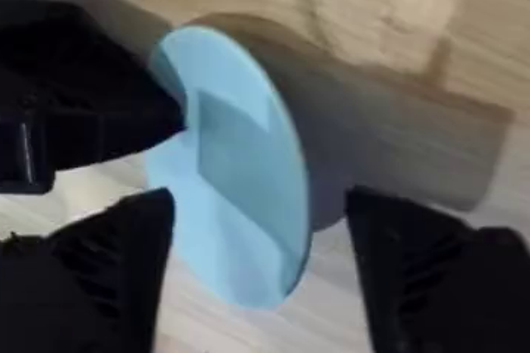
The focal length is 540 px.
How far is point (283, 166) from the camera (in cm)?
18.1
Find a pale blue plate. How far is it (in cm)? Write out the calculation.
Pixel: (230, 168)
Edges: (174, 31), (277, 303)
Apparent span = sqrt((277 - 174)^2 + (303 - 31)^2) = 291 px
True span: about 11.2 cm
Distance = focal length * true span / apparent span = 540 * 11.2 / 291 = 20.8 cm
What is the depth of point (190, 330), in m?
0.358
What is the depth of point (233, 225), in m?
0.222
